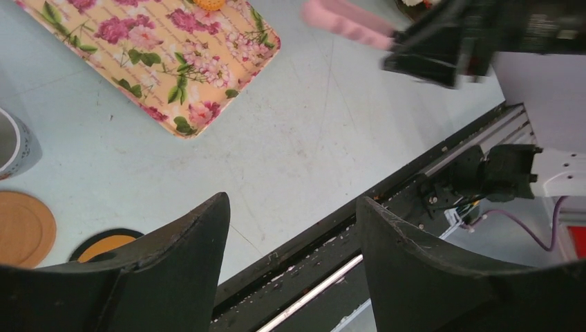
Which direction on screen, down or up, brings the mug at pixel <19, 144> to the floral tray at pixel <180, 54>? up
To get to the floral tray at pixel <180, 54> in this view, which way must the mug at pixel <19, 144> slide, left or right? right
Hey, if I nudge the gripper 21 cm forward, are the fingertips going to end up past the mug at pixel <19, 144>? yes
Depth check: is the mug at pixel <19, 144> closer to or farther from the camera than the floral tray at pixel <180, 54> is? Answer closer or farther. closer
